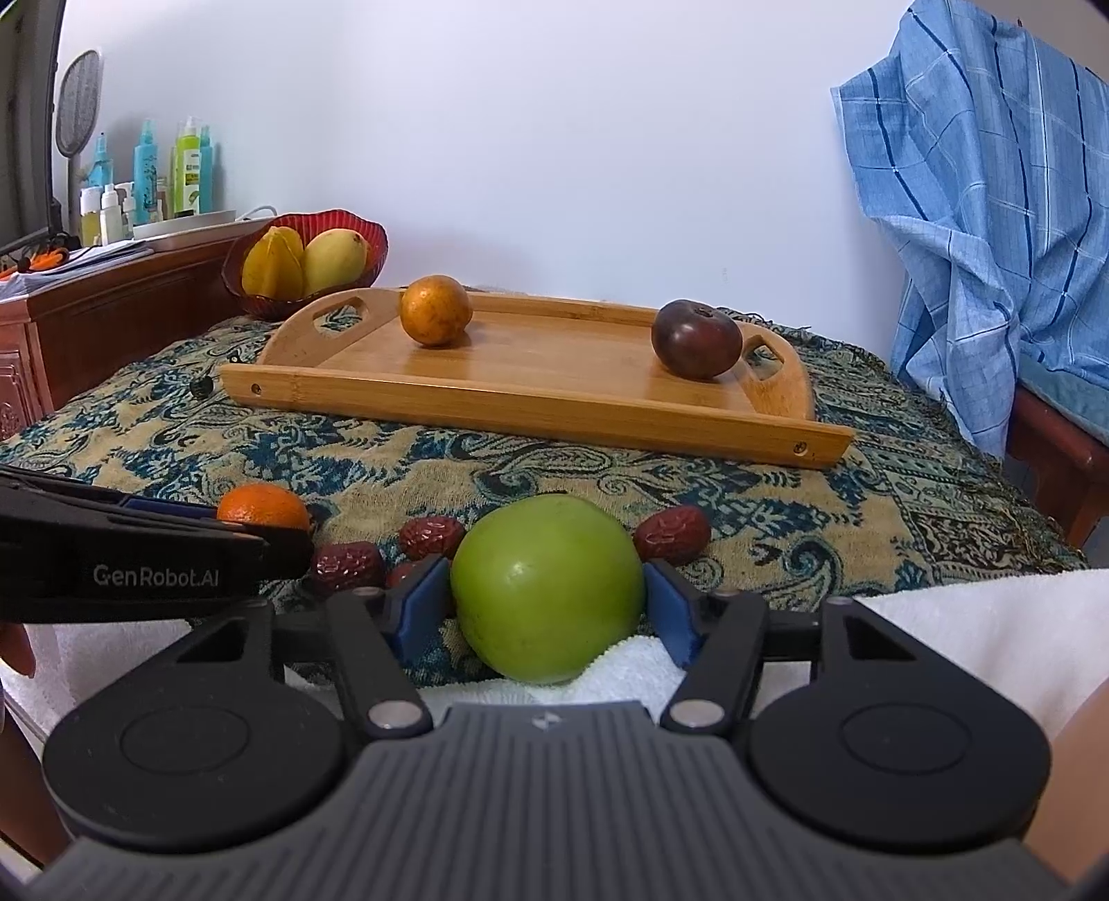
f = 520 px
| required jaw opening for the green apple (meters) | 0.048 |
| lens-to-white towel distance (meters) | 0.123 |
